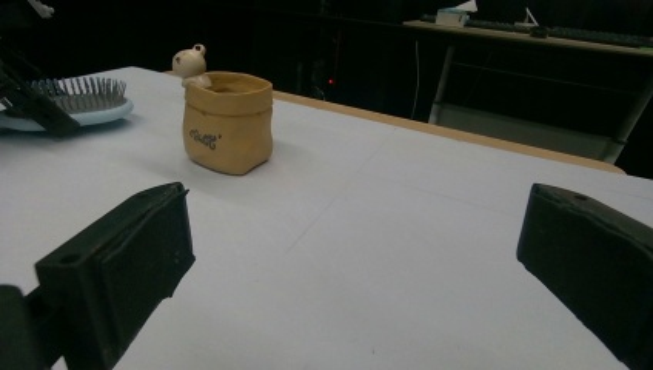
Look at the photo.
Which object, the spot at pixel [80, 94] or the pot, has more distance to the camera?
the spot at pixel [80, 94]
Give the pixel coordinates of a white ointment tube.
white ointment tube not visible
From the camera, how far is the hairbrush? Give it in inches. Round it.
15 inches
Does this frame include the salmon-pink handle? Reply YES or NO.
NO
